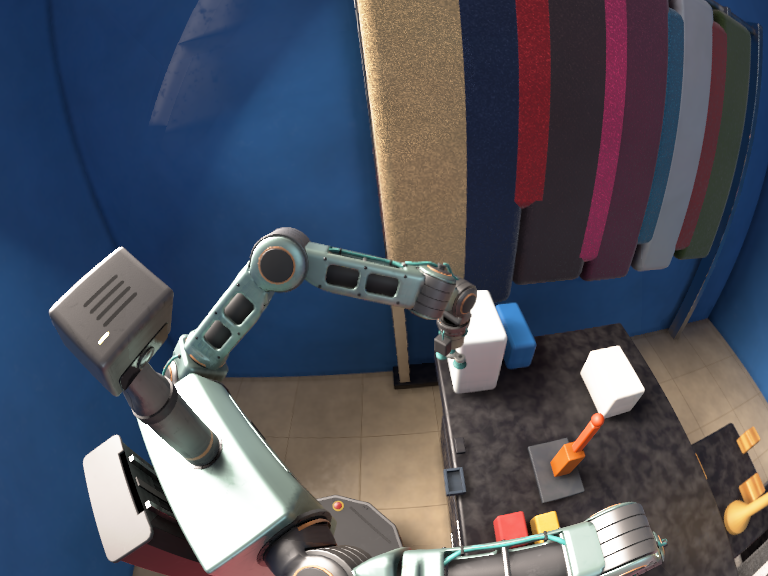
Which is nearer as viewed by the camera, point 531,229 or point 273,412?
point 531,229

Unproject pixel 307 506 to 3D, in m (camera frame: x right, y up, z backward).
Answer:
(-0.106, -0.303, -0.378)

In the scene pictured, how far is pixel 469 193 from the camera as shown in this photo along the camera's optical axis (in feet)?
3.690

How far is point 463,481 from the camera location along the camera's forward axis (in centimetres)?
74.1

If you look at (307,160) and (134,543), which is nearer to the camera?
(134,543)

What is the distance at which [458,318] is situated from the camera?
0.624 meters

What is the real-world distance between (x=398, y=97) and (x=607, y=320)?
1.867 metres

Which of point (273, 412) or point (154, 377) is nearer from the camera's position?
point (154, 377)

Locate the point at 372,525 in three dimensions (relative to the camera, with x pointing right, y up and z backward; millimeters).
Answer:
(-45, -936, -1060)

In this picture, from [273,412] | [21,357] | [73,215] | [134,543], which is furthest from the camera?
[273,412]

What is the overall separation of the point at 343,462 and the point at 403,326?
0.788m

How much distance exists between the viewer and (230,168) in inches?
47.99

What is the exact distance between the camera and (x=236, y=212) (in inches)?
52.93

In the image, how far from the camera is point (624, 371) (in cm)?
81.0

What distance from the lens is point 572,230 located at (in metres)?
1.211

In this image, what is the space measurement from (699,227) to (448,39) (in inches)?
63.24

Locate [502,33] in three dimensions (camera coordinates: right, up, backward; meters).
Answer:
(0.375, 0.805, -0.774)

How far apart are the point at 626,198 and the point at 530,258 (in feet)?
1.735

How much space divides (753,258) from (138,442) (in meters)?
4.313

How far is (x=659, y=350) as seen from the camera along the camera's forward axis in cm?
176.9

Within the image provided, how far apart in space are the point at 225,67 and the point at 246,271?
101.8 cm

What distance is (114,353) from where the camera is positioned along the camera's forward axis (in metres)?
0.172

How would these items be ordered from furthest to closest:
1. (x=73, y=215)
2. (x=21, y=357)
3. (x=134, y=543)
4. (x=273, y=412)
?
1. (x=273, y=412)
2. (x=73, y=215)
3. (x=21, y=357)
4. (x=134, y=543)
